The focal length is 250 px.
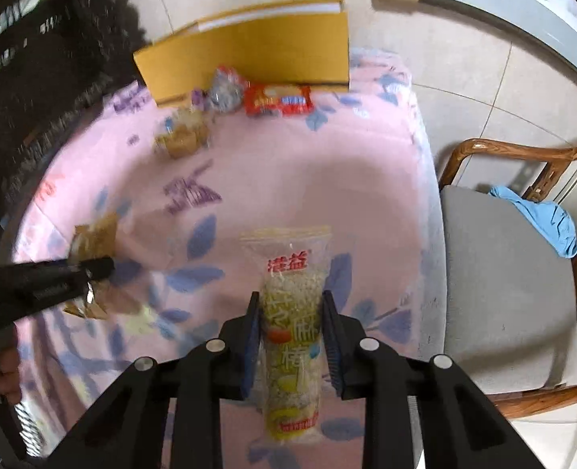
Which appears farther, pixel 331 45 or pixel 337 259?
pixel 331 45

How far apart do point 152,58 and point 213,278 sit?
0.353 m

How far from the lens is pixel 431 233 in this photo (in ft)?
0.560

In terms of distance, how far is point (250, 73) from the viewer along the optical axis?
28.7 cm

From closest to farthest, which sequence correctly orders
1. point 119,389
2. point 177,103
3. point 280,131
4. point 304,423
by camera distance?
1. point 119,389
2. point 304,423
3. point 280,131
4. point 177,103

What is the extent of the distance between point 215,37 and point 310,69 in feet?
0.450

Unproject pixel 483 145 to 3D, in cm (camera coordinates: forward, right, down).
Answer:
(39.4, 43.4, -20.2)

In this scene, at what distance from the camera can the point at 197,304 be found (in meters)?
0.168

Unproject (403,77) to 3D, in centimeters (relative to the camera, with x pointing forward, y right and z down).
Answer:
(30.2, 18.0, -25.1)

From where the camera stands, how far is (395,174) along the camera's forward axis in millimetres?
205

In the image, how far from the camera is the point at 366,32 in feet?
1.192

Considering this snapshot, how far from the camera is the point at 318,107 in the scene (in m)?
0.274

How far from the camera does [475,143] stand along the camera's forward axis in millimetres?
405

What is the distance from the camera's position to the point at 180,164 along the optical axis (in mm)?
254

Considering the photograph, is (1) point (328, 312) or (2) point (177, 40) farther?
(2) point (177, 40)

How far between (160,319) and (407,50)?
2.006 ft

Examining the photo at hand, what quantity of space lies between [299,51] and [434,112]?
421 mm

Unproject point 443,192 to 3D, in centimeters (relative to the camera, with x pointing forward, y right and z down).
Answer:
(49.8, 36.7, -10.0)

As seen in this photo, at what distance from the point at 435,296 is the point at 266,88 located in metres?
0.287

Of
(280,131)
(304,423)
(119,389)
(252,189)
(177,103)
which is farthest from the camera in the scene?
(177,103)

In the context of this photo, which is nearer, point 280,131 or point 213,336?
point 213,336

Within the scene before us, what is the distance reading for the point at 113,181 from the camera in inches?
10.58

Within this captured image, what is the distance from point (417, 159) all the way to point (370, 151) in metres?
0.049
